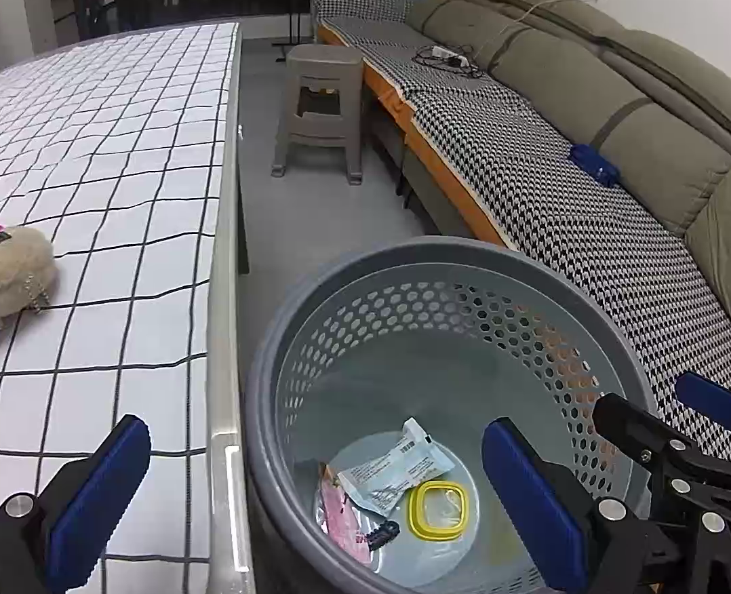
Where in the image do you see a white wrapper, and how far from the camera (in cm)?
(394, 463), 41.0 cm

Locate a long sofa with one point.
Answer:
(622, 154)

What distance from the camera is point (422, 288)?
1.080 feet

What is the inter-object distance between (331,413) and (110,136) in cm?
34.8

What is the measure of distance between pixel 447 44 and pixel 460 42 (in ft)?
0.314

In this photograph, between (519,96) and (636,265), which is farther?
(519,96)

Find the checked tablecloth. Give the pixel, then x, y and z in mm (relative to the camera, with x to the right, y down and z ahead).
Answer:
(78, 154), at (-266, -139, 308)

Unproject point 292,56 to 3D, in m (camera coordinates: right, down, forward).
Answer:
(-0.249, -0.899, 1.348)

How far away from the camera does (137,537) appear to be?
0.123 meters

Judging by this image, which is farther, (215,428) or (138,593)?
(215,428)

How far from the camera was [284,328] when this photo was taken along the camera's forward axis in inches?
9.29

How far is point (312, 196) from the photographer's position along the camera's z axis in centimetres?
155.7

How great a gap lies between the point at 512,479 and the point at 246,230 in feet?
4.552

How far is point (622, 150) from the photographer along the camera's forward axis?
1049 mm

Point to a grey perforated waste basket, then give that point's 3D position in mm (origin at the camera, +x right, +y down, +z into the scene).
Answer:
[452, 270], at (68, -21, 320)

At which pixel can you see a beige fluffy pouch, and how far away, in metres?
(2, 274), 0.154 metres

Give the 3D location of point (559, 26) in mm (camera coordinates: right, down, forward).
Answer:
(878, -1162, 1381)

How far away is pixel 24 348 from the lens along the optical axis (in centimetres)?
17.0

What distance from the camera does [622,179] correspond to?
1.063 meters

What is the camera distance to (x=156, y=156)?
310mm

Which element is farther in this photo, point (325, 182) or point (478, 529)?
point (325, 182)

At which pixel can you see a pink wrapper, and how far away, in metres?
[340,517], 0.367 metres

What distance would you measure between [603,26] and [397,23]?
148.8cm
